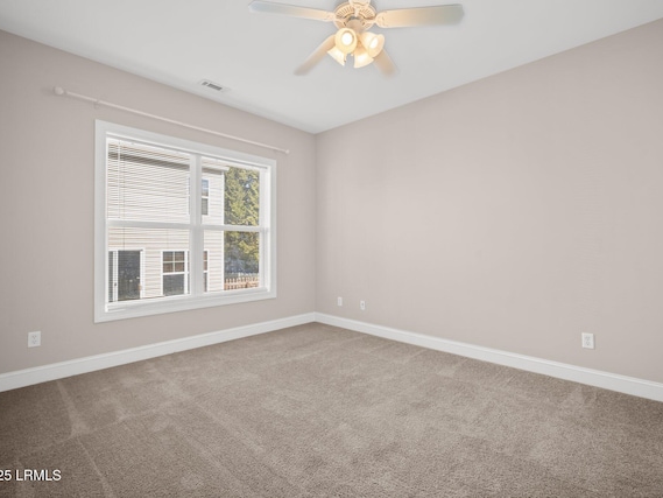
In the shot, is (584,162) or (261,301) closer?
(584,162)

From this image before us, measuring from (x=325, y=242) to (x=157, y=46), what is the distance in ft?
9.58

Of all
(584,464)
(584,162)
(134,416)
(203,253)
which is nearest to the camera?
(584,464)

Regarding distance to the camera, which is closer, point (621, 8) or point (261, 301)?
point (621, 8)

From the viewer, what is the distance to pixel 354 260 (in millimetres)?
4500

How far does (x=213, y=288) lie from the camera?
4.06 m

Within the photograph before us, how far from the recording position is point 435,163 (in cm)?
366

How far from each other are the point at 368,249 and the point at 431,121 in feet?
5.47

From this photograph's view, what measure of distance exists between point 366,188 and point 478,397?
8.95 feet

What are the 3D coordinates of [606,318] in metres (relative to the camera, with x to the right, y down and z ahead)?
(2.16, 0.55, 2.59)

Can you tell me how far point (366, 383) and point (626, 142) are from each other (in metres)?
2.75

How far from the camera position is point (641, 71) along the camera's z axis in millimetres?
2444

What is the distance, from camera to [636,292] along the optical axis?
2.46m

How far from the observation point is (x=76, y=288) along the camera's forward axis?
2.98 meters

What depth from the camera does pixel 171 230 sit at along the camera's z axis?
3.68m

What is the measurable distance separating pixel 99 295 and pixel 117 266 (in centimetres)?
34

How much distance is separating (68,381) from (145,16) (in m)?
2.89

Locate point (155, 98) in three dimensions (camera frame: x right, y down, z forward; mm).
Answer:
(-1755, -1504, 3434)

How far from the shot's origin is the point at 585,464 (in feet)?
5.59

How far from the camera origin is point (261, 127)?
4.34m

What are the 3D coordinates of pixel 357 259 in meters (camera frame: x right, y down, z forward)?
(0.35, 0.14, 4.48)

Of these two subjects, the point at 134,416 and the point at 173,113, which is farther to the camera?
the point at 173,113

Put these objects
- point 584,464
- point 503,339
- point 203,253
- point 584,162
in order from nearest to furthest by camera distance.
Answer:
point 584,464 < point 584,162 < point 503,339 < point 203,253
